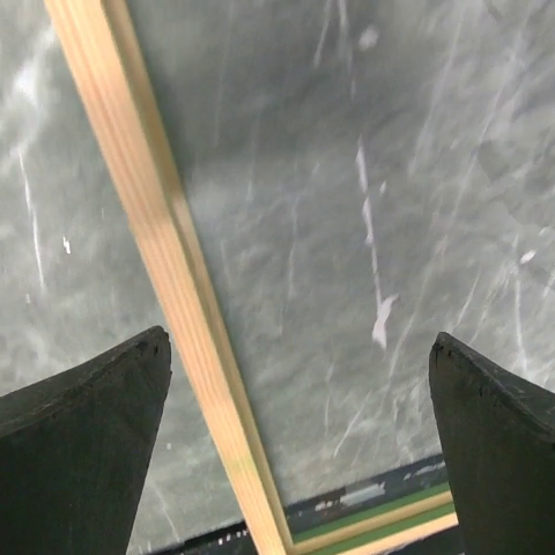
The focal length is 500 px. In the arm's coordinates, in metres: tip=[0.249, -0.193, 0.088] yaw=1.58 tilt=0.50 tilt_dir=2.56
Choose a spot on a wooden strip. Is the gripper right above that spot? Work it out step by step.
Wooden strip: at (91, 23)
Spot straight below the gripper: (253, 238)
Offset right in the picture ≈ -0.049 m
Offset up in the picture ≈ 0.083 m
Picture right, in the arm's axes = (cos(yaw), sin(yaw)) = (cos(1.58), sin(1.58)) = (-0.009, 1.000)
Picture up, in the arm's axes = (-sin(yaw), cos(yaw)) = (-1.000, -0.009)
Move = offset right × picture right + offset up × picture up = -0.049 × (-0.009, 1.000) + 0.083 × (-1.000, -0.009) = (-0.083, -0.050) m
Target = tip + move = (0.249, -0.193) + (-0.083, -0.050) = (0.166, -0.243) m
Distance to move = √((-0.083)² + (-0.050)²) = 0.097 m
Lined up (within 0.02 m)? 0.097 ≥ 0.02, so no
